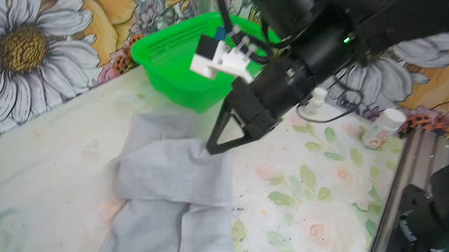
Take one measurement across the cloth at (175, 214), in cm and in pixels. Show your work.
Actual size ≈ 20.5 cm
Edges: (114, 216), (231, 214)
Apparent size = √((231 − 114)² + (216 − 214)²) = 117 px
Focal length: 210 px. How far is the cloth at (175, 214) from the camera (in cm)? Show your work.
Distance = focal length × actual size / apparent size = 210 × 20.5 / 117 = 36.8 cm
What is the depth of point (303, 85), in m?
0.23
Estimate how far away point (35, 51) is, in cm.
47.7
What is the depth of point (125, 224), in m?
0.37
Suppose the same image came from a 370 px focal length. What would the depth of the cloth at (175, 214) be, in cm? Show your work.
Distance = focal length × actual size / apparent size = 370 × 20.5 / 117 = 64.8 cm
